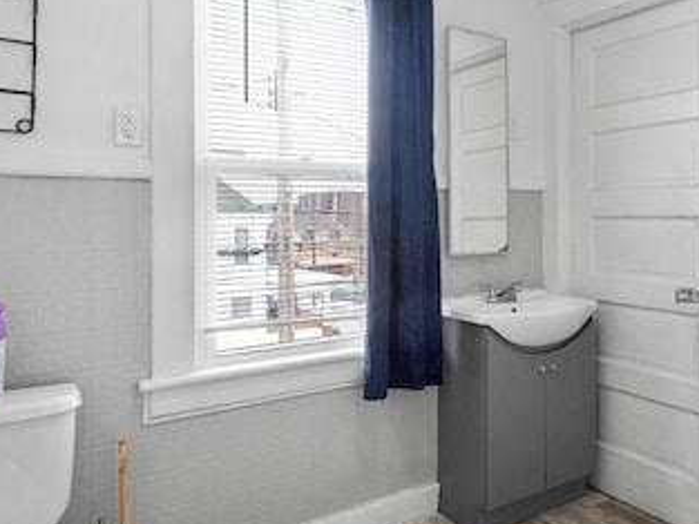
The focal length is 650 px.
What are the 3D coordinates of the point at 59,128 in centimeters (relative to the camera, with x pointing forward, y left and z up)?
(198, 79, 39)

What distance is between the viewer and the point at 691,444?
233cm

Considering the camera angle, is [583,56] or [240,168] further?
[583,56]

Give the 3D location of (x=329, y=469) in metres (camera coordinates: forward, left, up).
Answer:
(2.45, 0.04, -0.71)

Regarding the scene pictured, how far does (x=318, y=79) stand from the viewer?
2357 mm

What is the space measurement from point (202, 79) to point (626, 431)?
6.92 ft

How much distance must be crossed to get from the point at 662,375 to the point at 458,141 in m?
1.23

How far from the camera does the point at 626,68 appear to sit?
2463 millimetres

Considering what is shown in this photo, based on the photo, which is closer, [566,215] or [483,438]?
[483,438]

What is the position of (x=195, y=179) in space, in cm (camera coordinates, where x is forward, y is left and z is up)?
(218, 47, 27)

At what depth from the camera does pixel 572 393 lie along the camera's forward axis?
253cm

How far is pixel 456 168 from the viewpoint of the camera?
101 inches

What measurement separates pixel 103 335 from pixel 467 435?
127cm

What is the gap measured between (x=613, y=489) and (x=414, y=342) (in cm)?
111

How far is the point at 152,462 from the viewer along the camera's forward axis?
2.16 meters

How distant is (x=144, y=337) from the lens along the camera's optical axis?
6.98 feet

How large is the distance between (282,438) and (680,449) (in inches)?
57.4

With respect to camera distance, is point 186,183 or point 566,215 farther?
point 566,215

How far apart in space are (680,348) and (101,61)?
220 centimetres

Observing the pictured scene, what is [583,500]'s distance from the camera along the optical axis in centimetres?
267

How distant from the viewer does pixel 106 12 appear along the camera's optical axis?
6.55ft
